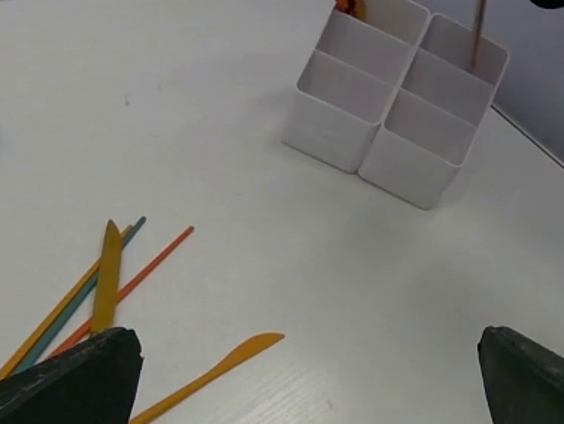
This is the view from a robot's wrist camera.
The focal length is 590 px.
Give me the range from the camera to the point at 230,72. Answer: Somewhere near 27.7 inches.
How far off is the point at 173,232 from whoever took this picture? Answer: I'd say 20.7 inches.
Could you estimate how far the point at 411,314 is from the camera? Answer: Approximately 21.0 inches.
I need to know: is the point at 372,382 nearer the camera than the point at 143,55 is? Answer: yep
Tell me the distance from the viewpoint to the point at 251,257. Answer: That's 20.8 inches.
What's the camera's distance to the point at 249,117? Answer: It's 25.9 inches away.
